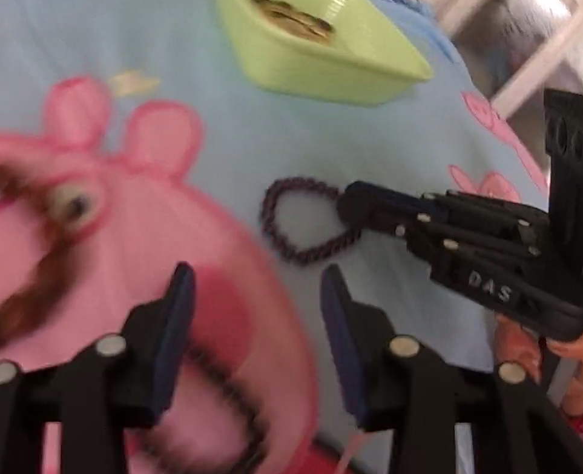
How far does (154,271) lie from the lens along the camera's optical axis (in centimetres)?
14.8

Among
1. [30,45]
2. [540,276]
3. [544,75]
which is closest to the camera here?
[540,276]

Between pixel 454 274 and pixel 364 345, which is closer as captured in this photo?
pixel 364 345

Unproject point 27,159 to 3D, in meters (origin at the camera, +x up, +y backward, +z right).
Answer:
(0.032, -0.138, -0.121)

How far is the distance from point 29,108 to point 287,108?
0.166 meters

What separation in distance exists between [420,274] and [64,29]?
28.3cm

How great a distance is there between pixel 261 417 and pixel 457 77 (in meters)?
0.545

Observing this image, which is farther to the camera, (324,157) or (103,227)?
(324,157)

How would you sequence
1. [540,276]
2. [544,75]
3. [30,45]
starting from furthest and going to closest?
[544,75] > [30,45] > [540,276]

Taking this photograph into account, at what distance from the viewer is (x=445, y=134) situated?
35.4cm

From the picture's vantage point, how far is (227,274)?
16.5cm

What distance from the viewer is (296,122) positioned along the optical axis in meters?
0.243

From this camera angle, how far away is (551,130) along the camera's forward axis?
0.169 m

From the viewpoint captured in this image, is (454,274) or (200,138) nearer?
(454,274)

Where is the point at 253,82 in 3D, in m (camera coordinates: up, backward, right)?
(0.107, -0.244, -0.026)

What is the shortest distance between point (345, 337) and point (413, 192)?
20.0cm

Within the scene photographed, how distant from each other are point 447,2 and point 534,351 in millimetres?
702

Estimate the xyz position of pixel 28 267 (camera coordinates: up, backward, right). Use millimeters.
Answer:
(-15, -121, -102)

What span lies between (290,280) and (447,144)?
0.832ft

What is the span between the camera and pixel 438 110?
37.9 cm

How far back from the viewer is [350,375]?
0.086 metres

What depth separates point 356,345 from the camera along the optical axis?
87mm

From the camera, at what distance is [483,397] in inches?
2.85
